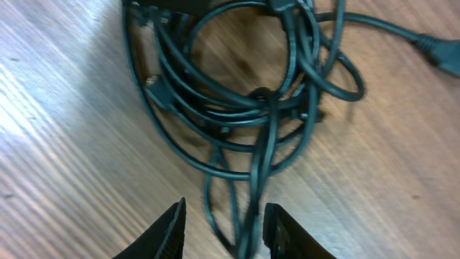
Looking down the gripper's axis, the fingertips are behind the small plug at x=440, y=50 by 10.1 centimetres.
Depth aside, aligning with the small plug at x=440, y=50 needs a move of 14.9 centimetres right and 5.4 centimetres up.
